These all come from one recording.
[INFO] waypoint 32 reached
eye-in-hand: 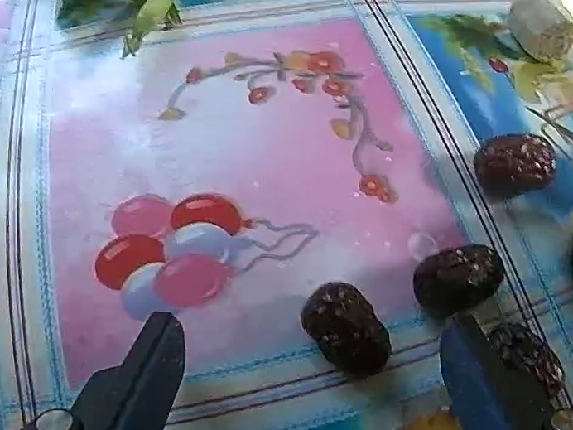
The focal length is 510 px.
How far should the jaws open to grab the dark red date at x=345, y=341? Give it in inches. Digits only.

0.6

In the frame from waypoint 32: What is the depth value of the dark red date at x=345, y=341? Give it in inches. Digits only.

4.5

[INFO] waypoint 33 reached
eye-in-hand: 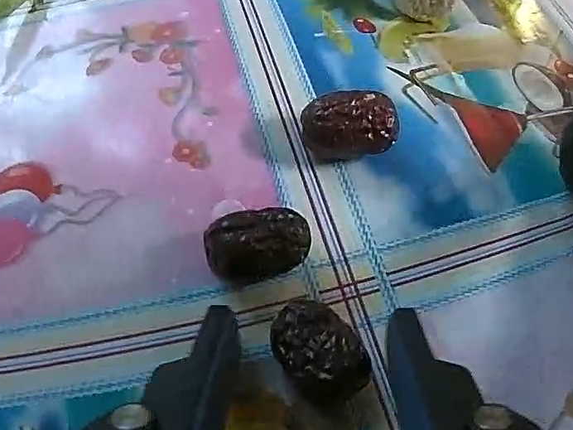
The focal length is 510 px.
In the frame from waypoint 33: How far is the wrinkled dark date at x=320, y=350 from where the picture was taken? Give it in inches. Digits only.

4.1

